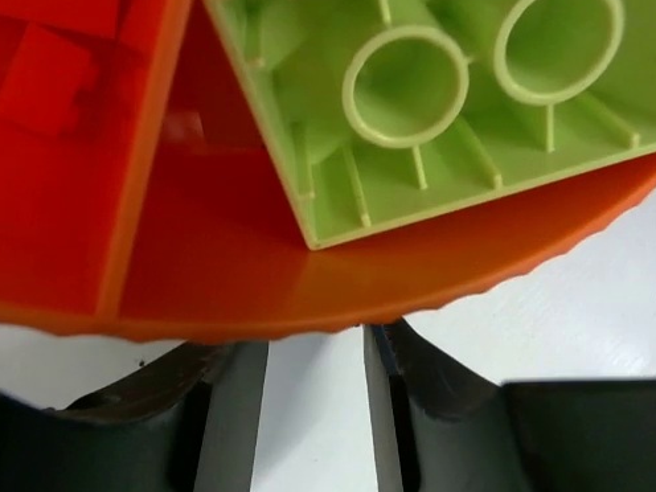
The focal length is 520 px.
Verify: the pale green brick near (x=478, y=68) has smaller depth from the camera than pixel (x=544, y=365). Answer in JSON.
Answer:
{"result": true}
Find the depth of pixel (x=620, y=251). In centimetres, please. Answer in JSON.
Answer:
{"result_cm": 21.2}
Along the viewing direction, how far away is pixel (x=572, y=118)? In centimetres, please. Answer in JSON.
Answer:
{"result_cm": 6.3}
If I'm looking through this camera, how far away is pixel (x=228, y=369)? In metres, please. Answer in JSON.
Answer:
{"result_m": 0.101}
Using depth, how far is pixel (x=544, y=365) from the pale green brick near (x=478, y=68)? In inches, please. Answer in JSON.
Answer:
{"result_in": 7.4}
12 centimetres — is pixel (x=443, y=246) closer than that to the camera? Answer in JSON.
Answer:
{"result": true}
